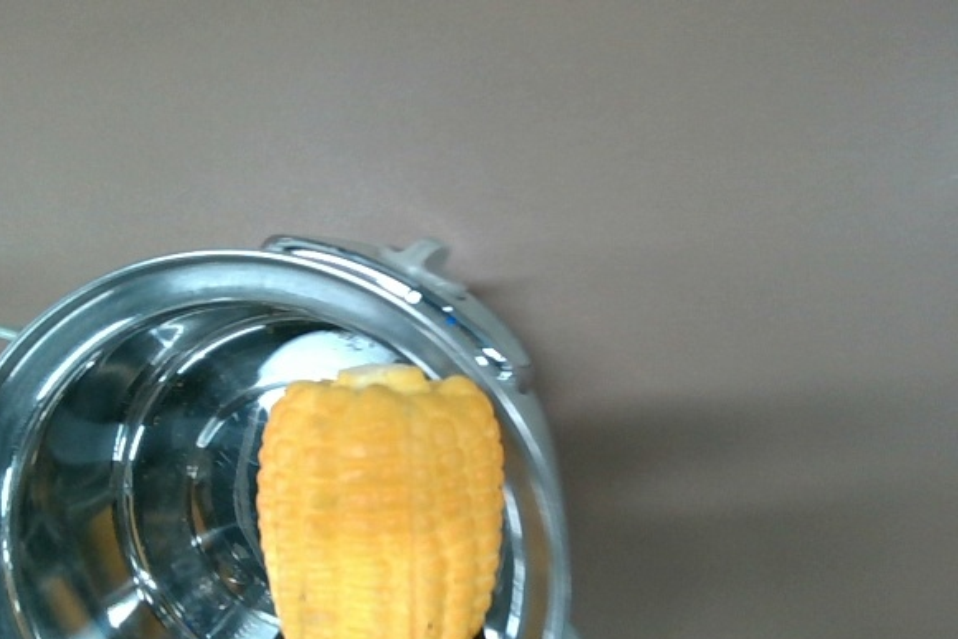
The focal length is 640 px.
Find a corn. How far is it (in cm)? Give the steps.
Pixel: (380, 479)
Edge pixels: (270, 578), (494, 578)
Span in the image = 494 - 270 = 224 px
True span ≈ 4.3 cm
Distance from the camera = focal length × true span / span in the image = 640 × 4.3 / 224 = 12.3 cm
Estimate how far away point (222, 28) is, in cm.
34.1
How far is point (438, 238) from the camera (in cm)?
34.2
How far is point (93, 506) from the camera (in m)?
0.286
